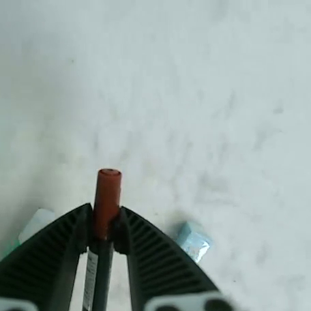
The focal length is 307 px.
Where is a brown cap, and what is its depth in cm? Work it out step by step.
Position in the image: (108, 187)
Endpoints: (104, 239), (109, 169)
Size in the image = sqrt((109 - 104)**2 + (239 - 169)**2) = 70 px
Physical size ~ 3.0 cm
Distance = focal length * physical size / size in the image = 307 * 3.0 / 70 = 13.2 cm
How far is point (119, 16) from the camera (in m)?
0.163
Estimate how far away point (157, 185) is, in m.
0.186
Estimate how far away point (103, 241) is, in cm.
13.1
